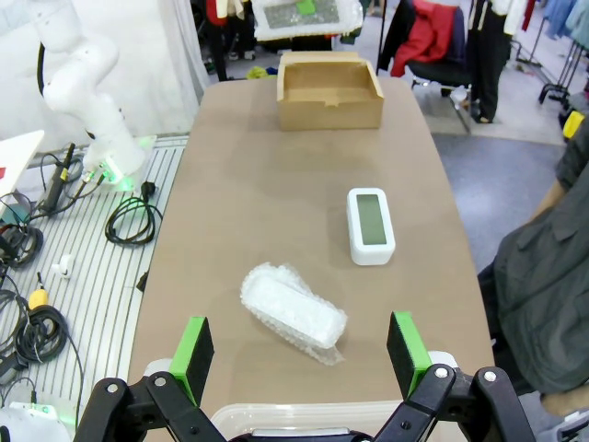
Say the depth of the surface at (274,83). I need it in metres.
That's 0.918 metres.
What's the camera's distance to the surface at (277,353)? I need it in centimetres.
The surface at (277,353) sits about 48.9 centimetres away.
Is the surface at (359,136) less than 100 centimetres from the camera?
yes
